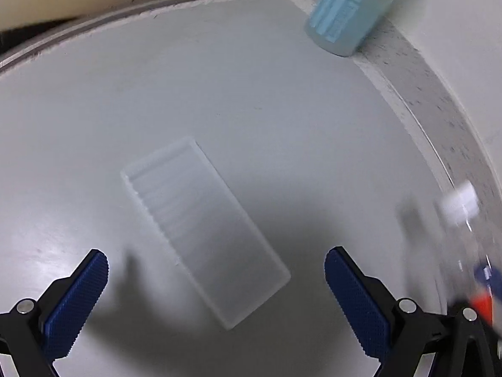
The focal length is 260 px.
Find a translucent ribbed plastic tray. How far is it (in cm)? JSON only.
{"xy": [204, 225], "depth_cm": 14.9}
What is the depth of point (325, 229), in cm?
16.4
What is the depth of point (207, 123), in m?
0.17
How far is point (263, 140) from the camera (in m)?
0.18
